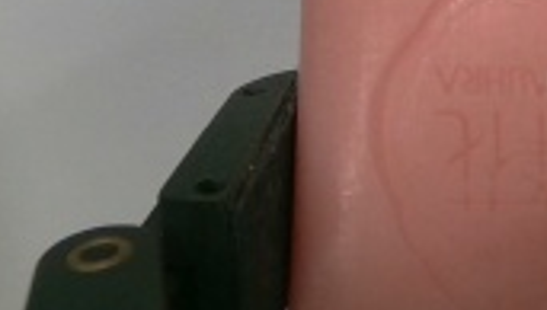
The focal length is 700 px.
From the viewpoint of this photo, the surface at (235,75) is 18.3cm away.
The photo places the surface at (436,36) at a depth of 7.9cm.
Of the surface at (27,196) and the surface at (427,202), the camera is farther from the surface at (27,196).
